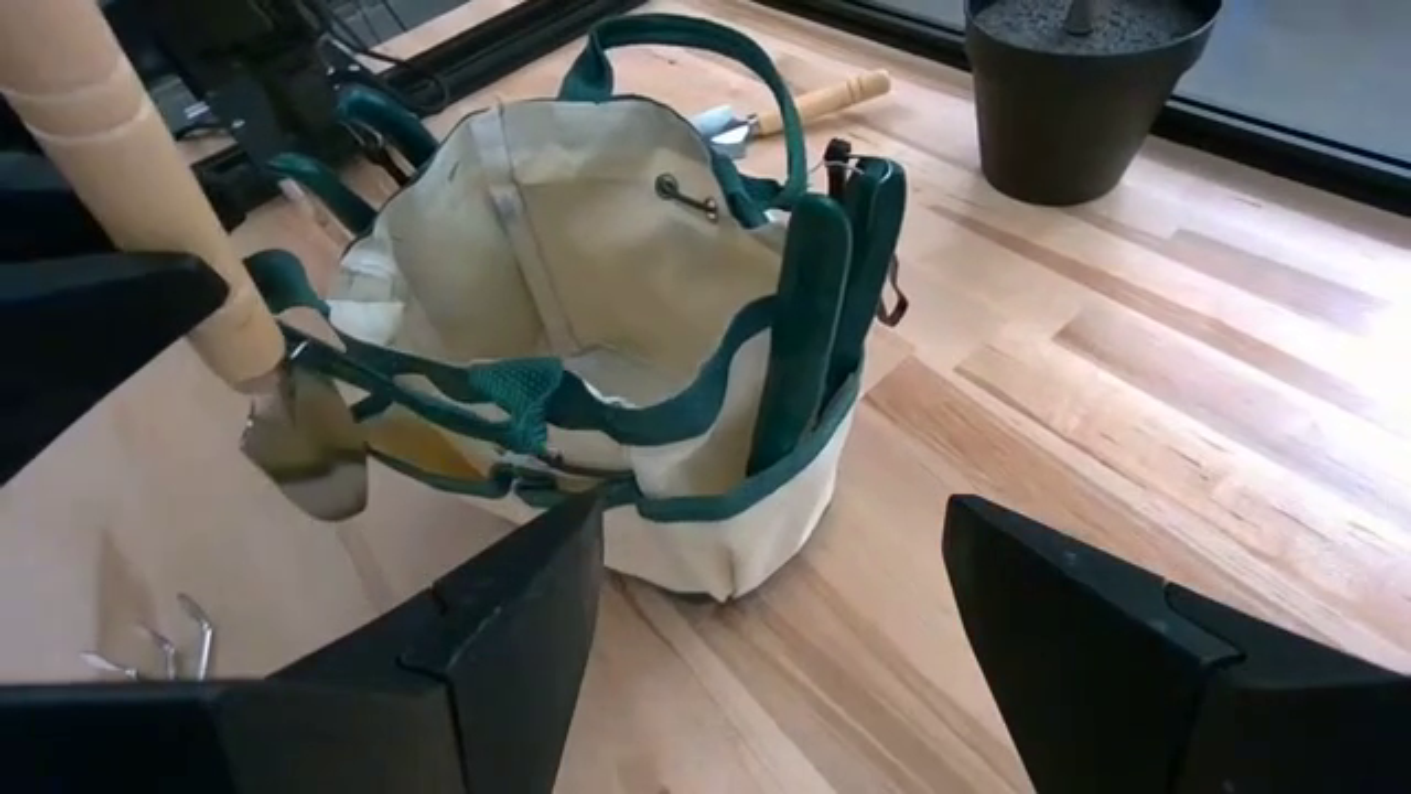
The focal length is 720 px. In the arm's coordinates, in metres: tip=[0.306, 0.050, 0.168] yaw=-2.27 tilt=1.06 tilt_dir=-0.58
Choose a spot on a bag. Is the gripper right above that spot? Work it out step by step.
Bag: at (600, 307)
Going straight down, the gripper lands at: (859, 779)
Error right in the picture: about -0.095 m
Error up in the picture: about 0.193 m
Picture right, in the arm's axes = (cos(yaw), sin(yaw)) = (cos(-2.27), sin(-2.27)) = (-0.644, -0.765)
Picture up, in the arm's axes = (-sin(yaw), cos(yaw)) = (0.765, -0.644)
Move = error right * picture right + error up * picture up = -0.095 * (-0.644, -0.765) + 0.193 * (0.765, -0.644) = (0.209, -0.052) m
Target = tip + move = (0.306, 0.050) + (0.209, -0.052) = (0.515, -0.002) m
Length of the move = sqrt(0.209^2 + (-0.052)^2) = 0.215 m
Lined up (within 0.02 m)? 0.215 >= 0.02, so no
